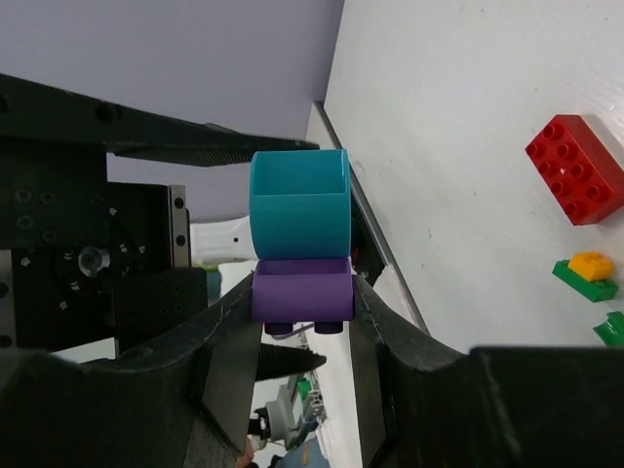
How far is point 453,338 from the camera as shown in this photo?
0.386 meters

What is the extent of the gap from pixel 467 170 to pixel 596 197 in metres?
0.140

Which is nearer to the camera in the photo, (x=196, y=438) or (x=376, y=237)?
(x=196, y=438)

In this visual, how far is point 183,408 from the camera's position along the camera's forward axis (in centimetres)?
6.2

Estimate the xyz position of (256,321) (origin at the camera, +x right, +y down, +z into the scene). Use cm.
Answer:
(-2.0, 2.8, 11.9)

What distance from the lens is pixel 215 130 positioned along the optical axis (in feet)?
0.500

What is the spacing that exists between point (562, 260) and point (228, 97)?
62.6cm

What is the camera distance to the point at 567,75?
0.804 ft

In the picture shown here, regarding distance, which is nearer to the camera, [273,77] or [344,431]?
[273,77]

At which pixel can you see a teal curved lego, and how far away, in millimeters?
[298,214], 119 millimeters

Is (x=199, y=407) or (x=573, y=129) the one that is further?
(x=573, y=129)

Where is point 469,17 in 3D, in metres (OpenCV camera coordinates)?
(0.129, -0.186, 0.328)

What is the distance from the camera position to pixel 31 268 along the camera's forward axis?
6.14 inches

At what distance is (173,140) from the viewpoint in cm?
14.9

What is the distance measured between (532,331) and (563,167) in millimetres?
129

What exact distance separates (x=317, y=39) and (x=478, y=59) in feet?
1.356

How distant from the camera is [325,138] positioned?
0.698 meters

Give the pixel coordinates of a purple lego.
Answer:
(301, 290)

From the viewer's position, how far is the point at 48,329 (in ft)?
0.526
